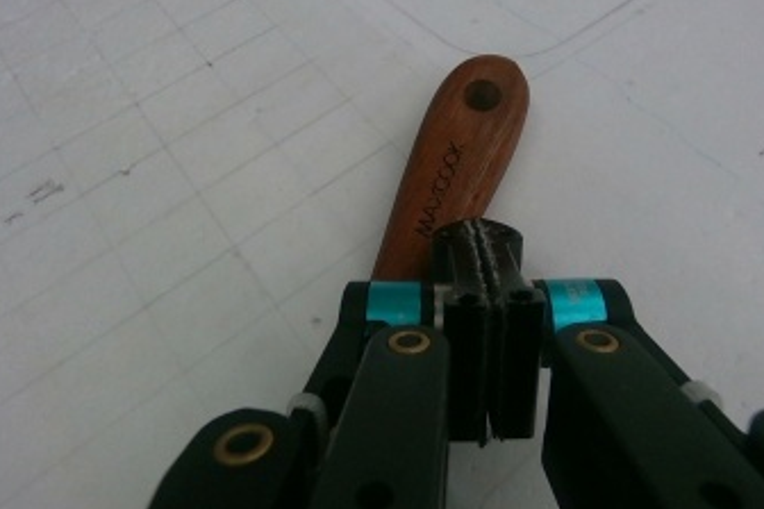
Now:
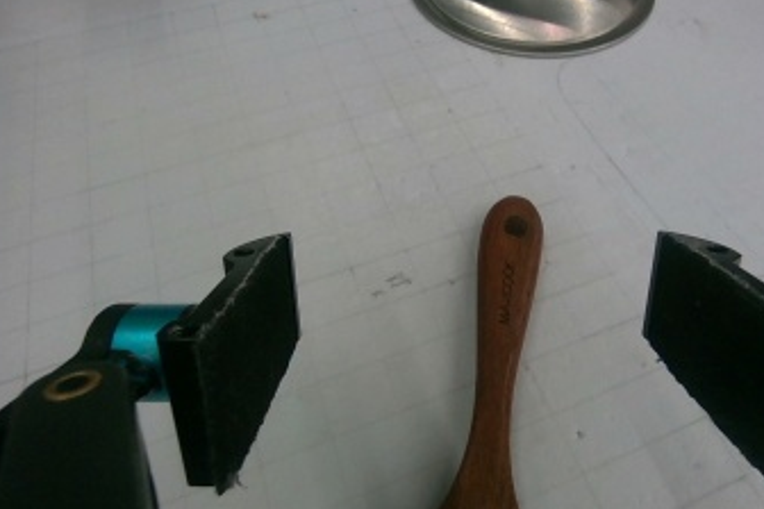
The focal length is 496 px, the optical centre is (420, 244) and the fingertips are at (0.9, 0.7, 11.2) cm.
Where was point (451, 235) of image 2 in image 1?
[122, 111]
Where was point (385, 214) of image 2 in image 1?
[25, 110]
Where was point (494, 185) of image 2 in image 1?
[183, 32]
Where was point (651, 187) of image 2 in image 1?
out of view
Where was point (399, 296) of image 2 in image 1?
[45, 212]
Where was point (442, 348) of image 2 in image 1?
[110, 265]
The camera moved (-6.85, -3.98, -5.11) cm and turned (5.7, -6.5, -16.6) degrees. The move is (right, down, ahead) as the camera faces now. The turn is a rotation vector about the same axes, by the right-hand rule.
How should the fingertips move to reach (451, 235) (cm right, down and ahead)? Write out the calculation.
In image 1: (122, 111)
Lens distortion: small
Without the rotation = (122, 111) rotated by (-5.7, 6.5, 16.6) degrees = (239, 103)
Disparity in x = 239 - 451 = -212 px
Pixels from centre = 239 - 420 = -181 px
Depth = (focal length * move right - pixels from centre * move ahead) / disparity = (496 * (-6.85) - (-181) * (-5.11)) / (-212) = (-3397.6 - 924.91) / (-212) = -4322.51 / (-212) = 20.4 cm
Right of the camera = (x - centre x) * depth / focal length = (451 - 420) * 20.4 / 496 = 1.3 cm
Down from the camera = (y - centre y) * depth / focal length = (235 - 244) * 20.4 / 496 = -0.4 cm
Offset = (right, down, depth) - fingertips = (1.3, -0.4, 20.4) - (0.9, 0.7, 11.2) = (0.4, -1.1, 9.2) cm
Would closing now pinch that exact spot? no
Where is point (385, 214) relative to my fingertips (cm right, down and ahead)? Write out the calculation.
In image 1: (25, 110)
Lens distortion: small
Without the rotation = (25, 110) rotated by (-5.7, 6.5, 16.6) degrees = (160, 81)
Disparity in x = 160 - 385 = -225 px
Pixels from centre = 160 - 420 = -260 px
Depth = (focal length * move right - pixels from centre * move ahead) / disparity = (496 * (-6.85) - (-260) * (-5.11)) / (-225) = (-3397.6 - 1328.6) / (-225) = -4726.2 / (-225) = 21.0 cm
Right of the camera = (x - centre x) * depth / focal length = (385 - 420) * 21.0 / 496 = -1.5 cm
Down from the camera = (y - centre y) * depth / focal length = (214 - 244) * 21.0 / 496 = -1.3 cm
Offset = (right, down, depth) - fingertips = (-1.5, -1.3, 21.0) - (0.9, 0.7, 11.2) = (-2.4, -2.0, 9.8) cm
Would closing now pinch that exact spot? no
